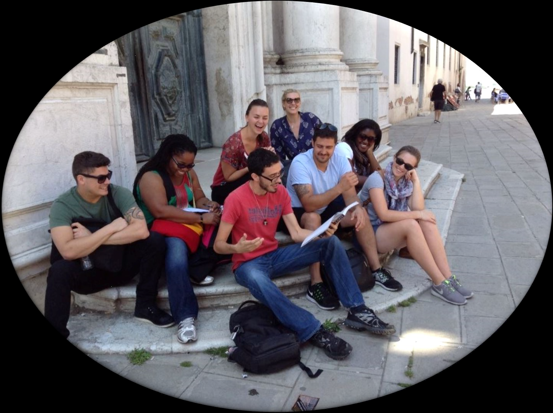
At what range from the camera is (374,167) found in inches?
191

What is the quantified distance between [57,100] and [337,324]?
2740 mm

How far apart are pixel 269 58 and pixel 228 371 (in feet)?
18.6

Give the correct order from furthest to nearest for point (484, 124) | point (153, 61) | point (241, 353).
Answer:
1. point (484, 124)
2. point (153, 61)
3. point (241, 353)

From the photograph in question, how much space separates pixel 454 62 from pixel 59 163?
39.3m

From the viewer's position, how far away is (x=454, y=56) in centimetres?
3638

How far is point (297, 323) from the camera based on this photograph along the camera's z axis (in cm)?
319

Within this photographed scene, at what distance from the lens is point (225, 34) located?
6.61m

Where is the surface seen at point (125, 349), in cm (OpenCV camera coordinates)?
(-105, 100, 322)

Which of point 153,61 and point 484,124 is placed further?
point 484,124

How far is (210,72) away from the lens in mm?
6902

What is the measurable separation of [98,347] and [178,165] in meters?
1.46

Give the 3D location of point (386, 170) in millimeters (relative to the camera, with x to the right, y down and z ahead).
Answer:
(1013, -327, 4227)

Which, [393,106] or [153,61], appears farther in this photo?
[393,106]

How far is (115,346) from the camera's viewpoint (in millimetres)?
3232

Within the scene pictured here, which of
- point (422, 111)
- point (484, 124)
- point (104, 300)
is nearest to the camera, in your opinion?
point (104, 300)

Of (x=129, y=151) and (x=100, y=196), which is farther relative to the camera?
(x=129, y=151)

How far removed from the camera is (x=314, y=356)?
10.3 ft

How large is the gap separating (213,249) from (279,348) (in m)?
1.02

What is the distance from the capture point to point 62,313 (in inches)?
122

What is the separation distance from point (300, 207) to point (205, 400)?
1882 millimetres

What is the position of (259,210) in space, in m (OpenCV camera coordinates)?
(-0.13, 0.03, 3.48)

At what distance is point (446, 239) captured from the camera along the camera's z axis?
525cm
